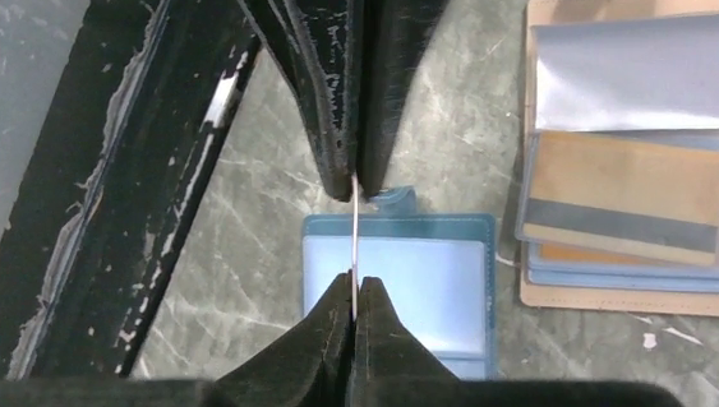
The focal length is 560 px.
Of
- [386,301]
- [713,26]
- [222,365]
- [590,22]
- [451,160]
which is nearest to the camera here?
[386,301]

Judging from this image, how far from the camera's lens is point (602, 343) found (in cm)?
26.8

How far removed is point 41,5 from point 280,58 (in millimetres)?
318

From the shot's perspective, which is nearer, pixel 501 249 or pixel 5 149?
pixel 501 249

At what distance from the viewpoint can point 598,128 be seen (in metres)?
0.269

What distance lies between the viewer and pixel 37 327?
0.355 metres

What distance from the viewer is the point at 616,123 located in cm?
26.6

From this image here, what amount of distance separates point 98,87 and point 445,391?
374mm

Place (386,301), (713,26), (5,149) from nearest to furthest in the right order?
(386,301) < (713,26) < (5,149)

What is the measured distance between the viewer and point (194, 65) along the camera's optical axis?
1.122ft

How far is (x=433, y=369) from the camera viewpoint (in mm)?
84

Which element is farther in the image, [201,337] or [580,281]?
[201,337]

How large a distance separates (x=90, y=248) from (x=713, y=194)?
0.349 metres

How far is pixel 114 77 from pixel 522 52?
0.247 meters

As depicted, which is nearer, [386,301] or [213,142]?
[386,301]

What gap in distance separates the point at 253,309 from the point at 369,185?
203 millimetres

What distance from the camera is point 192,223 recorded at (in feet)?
1.103

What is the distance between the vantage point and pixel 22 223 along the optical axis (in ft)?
1.193

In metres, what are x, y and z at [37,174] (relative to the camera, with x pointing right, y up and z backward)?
(-0.207, 0.019, -0.363)

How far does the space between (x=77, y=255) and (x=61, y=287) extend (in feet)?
0.075

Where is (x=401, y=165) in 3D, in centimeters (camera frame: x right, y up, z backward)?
(2.3, 2.1, -30.4)

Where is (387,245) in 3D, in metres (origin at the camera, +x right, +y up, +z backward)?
(0.014, -0.022, -0.281)

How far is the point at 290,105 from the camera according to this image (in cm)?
32.5
